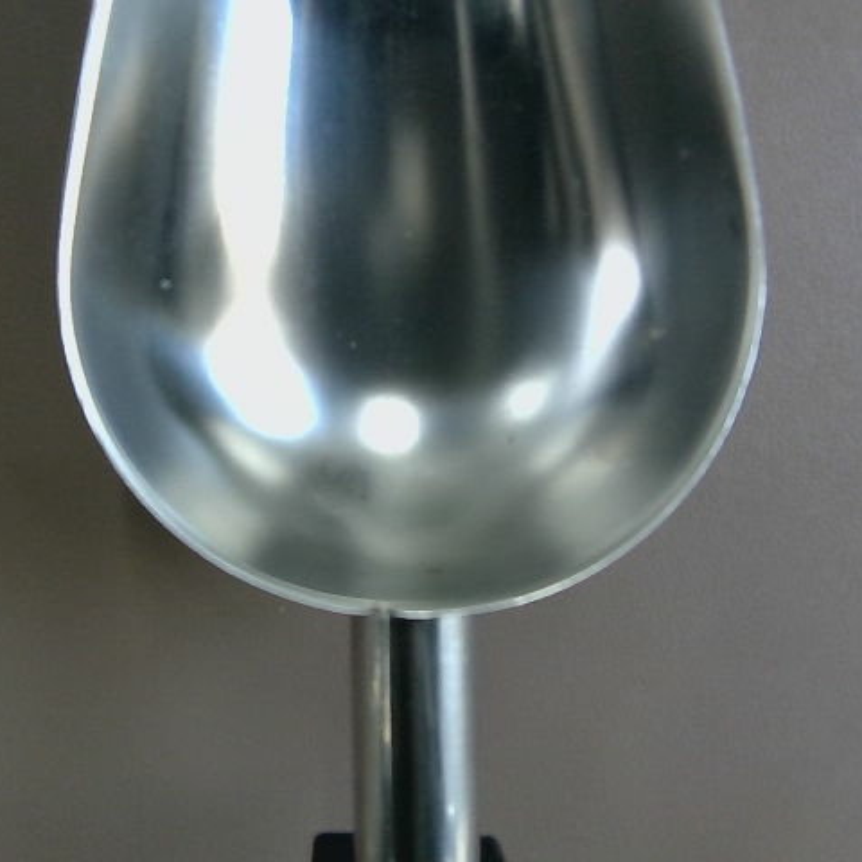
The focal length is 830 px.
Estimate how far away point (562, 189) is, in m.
0.134
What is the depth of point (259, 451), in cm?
12.9
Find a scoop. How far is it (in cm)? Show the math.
Location: (413, 261)
Edge pixels: (94, 431), (726, 431)
Apparent size = 726 - 94 = 632 px
Actual size ≈ 9.5 cm
Distance from the camera = focal length × actual size / apparent size = 830 × 9.5 / 632 = 12.5 cm
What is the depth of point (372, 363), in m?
0.135
